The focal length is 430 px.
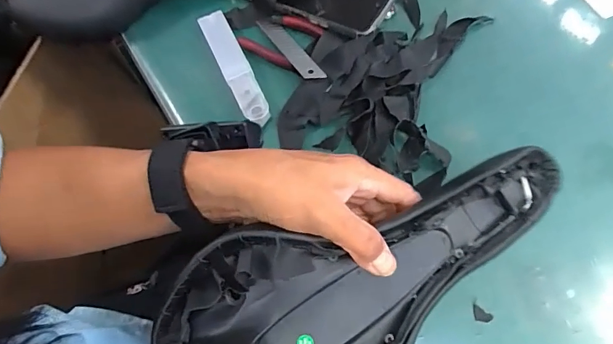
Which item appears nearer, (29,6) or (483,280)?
(483,280)

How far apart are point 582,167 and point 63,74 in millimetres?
563

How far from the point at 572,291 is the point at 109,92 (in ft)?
1.789

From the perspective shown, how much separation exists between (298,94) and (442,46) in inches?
5.64

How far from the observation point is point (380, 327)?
0.847 feet

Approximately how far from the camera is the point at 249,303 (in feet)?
0.856

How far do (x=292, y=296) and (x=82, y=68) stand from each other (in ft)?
1.392

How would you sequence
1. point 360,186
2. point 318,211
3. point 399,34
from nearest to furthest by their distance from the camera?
1. point 318,211
2. point 360,186
3. point 399,34

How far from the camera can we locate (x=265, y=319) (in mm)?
259

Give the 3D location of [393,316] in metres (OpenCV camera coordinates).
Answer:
(0.055, 0.089, 0.258)

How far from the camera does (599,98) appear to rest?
0.351 m

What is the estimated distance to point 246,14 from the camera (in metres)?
0.435

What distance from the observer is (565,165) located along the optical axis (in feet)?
1.090

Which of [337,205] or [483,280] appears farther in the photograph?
[483,280]

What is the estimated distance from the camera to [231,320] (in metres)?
0.260

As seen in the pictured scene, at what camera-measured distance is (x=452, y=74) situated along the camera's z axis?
379 millimetres

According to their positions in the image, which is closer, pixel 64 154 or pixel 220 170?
pixel 220 170

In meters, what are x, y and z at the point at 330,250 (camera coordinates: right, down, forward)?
(0.016, 0.047, 0.258)

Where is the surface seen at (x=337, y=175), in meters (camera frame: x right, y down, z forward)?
(0.020, 0.002, 0.261)

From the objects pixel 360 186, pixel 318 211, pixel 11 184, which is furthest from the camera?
pixel 11 184

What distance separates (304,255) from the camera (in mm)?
260

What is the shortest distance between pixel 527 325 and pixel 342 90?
0.780ft

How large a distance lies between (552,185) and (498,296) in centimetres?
9.5
